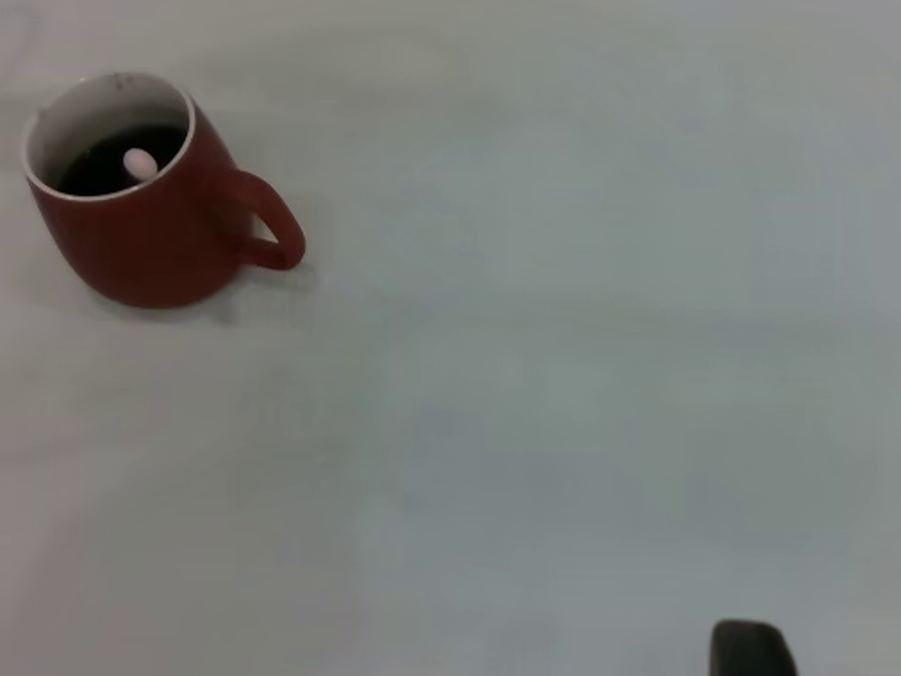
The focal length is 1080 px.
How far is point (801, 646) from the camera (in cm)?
48.1
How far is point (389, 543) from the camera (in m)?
0.504
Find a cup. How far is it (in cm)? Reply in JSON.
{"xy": [152, 229], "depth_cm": 51.5}
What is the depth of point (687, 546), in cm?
50.4
